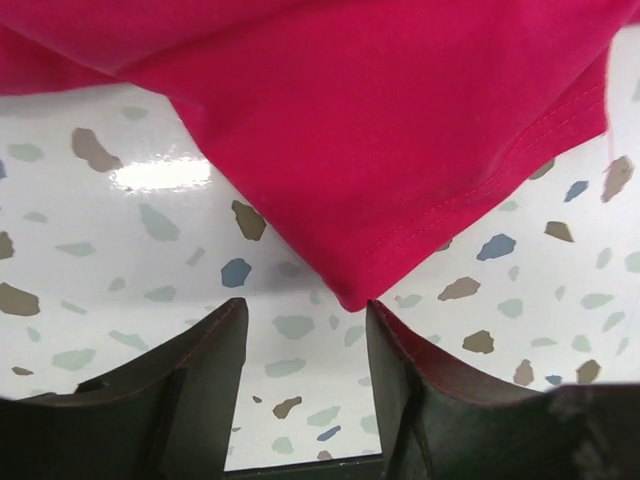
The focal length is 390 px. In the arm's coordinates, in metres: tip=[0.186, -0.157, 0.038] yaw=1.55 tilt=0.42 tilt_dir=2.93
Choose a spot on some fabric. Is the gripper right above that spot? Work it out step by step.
Fabric: pixel (372, 124)
Going straight down, the gripper lands at: (301, 269)
Error right in the picture ≈ 0.027 m
Error up in the picture ≈ 0.064 m
Picture right, in the arm's axes = (cos(yaw), sin(yaw)) = (cos(1.55), sin(1.55)) = (0.021, 1.000)
Picture up, in the arm's axes = (-sin(yaw), cos(yaw)) = (-1.000, 0.021)
Move = error right × picture right + error up × picture up = 0.027 × (0.021, 1.000) + 0.064 × (-1.000, 0.021) = (-0.063, 0.028) m
Target = tip + move = (0.186, -0.157) + (-0.063, 0.028) = (0.123, -0.129) m
Distance to move = √((-0.063)² + 0.028²) = 0.069 m
Lined up (within 0.02 m)? 0.069 ≥ 0.02, so no
